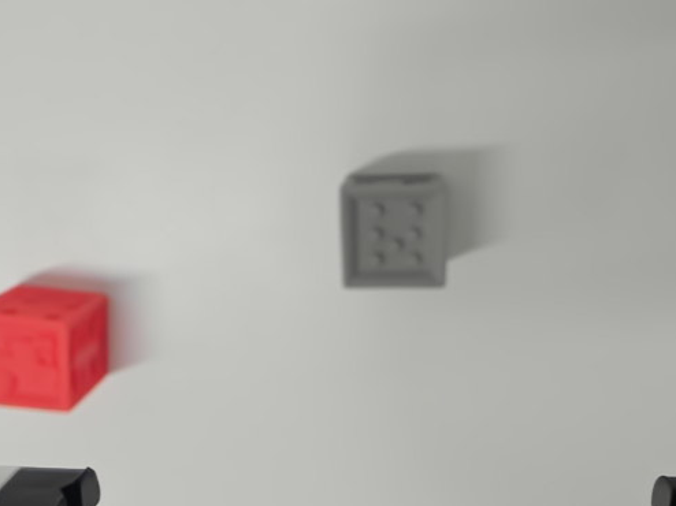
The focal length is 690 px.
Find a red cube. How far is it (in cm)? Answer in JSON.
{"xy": [37, 339], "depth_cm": 37.7}
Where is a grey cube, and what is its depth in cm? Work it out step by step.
Position in the image: (396, 214)
Opposite edges: (342, 230), (446, 230)
Span in pixels = 446 - 342 = 104 px
True span ~ 5.4 cm
Depth = focal length * true span / span in pixels = 690 * 5.4 / 104 = 35.8 cm
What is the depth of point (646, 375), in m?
0.43
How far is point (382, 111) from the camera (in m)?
0.39
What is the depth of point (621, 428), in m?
0.44
